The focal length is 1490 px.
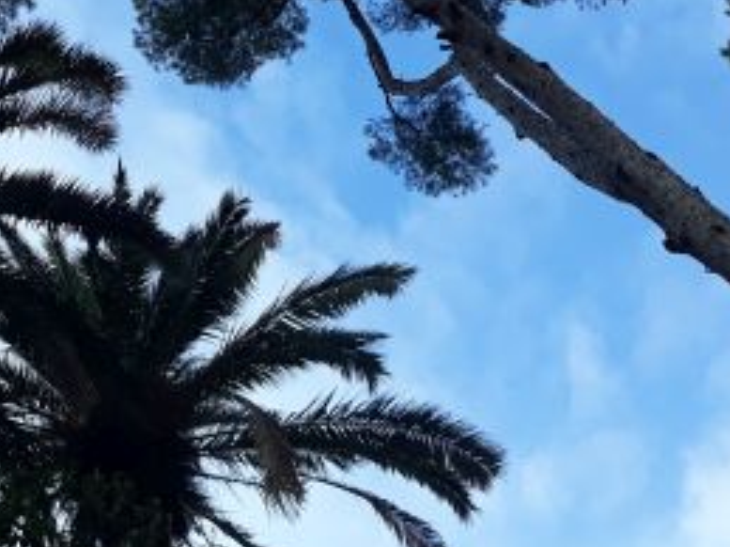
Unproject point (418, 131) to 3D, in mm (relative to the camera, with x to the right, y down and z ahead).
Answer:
(600, -1626, 17164)

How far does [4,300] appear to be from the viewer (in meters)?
10.9

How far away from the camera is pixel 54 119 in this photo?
38.7 feet

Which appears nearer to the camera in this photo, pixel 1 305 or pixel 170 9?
pixel 1 305

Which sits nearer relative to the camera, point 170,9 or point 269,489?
point 269,489

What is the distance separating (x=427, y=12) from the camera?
12.4 meters

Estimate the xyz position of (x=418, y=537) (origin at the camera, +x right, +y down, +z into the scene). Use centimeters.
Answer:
(50, 258, 1506)

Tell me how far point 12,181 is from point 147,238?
1.14 m

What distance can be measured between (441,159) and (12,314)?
7.25 m

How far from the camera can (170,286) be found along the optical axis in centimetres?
1487

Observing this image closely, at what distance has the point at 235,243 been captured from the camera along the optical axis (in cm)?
1520

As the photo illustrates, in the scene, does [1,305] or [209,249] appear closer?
[1,305]

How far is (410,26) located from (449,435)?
5.62 meters

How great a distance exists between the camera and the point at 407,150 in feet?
56.4

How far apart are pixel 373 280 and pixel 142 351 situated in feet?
8.18

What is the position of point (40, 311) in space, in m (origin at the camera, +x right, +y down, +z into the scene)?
(-2.45, 0.30, 11.12)

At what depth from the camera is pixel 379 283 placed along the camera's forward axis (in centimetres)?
1545

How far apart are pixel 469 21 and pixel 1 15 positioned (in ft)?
18.9

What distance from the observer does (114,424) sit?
14.2 metres

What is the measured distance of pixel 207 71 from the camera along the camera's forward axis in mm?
16638

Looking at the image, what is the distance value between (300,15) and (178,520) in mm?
6089
